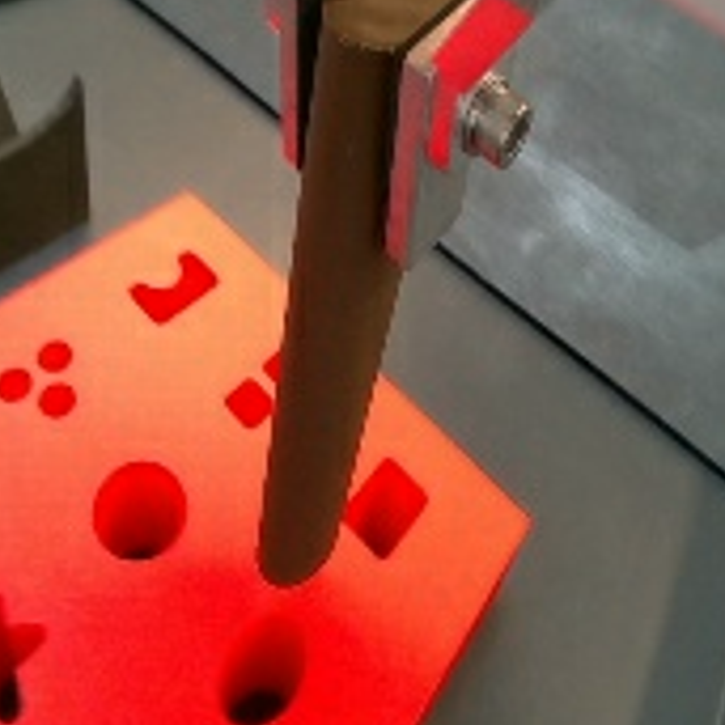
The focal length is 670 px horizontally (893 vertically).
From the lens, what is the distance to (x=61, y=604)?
9.23 inches

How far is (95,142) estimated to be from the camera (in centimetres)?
46.3

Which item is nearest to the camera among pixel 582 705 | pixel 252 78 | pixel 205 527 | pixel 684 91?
pixel 205 527

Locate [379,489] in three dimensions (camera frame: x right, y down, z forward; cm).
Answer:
(0.7, 4.4, 31.0)

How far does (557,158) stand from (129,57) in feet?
1.141

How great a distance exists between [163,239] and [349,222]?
233mm

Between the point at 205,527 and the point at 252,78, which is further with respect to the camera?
the point at 252,78

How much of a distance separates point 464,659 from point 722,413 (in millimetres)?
212

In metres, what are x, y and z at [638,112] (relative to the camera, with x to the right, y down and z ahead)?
(0.184, -0.126, 0.447)

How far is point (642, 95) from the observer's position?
44.7 cm

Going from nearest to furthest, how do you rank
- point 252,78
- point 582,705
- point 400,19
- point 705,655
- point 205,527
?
point 400,19 < point 205,527 < point 582,705 < point 705,655 < point 252,78

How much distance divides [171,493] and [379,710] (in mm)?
107

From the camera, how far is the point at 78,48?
0.525 meters

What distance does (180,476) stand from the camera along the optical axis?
0.273 meters

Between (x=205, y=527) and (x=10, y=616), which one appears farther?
(x=205, y=527)

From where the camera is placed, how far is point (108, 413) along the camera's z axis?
11.08 inches

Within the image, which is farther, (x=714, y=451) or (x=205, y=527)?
(x=714, y=451)

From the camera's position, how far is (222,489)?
0.901 ft

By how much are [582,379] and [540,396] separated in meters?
0.036

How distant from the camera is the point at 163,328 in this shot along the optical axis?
31.4 cm

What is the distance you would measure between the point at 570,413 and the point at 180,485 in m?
0.246

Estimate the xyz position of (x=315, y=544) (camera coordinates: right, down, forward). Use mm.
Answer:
(-16, 45, 221)

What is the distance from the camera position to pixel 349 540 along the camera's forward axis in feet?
0.901
